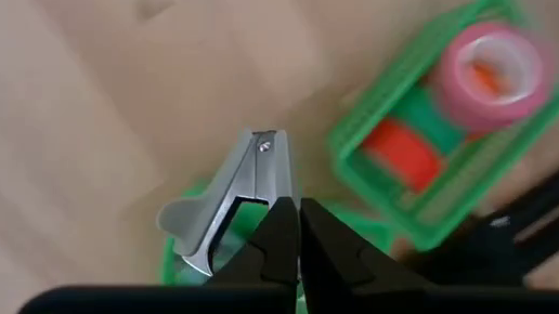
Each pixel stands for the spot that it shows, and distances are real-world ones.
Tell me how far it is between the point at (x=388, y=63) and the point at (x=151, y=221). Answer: 21.5 centimetres.
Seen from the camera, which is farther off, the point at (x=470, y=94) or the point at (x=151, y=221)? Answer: The point at (x=151, y=221).
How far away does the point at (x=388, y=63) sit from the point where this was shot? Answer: 27.3 centimetres.
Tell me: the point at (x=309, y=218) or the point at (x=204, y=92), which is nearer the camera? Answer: The point at (x=309, y=218).
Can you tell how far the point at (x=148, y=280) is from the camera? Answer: 26.5 centimetres.
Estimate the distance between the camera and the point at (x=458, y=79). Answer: 20.5 centimetres.
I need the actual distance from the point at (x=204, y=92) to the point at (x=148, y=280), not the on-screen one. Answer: 15.0 centimetres.
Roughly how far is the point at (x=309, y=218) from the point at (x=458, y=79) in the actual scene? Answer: 16.2 centimetres.
